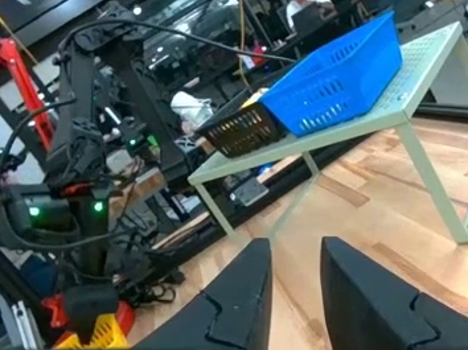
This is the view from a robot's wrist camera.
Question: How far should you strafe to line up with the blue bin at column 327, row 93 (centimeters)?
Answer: right: 4.7 cm

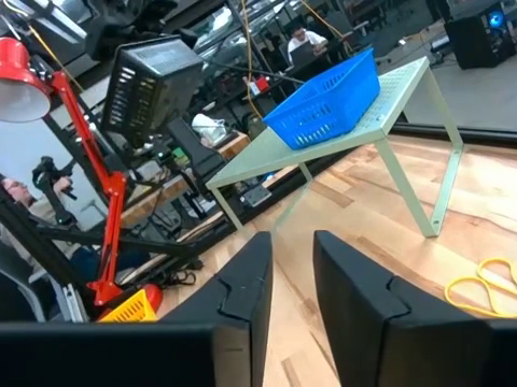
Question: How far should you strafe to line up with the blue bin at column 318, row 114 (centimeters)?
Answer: right: 4.7 cm

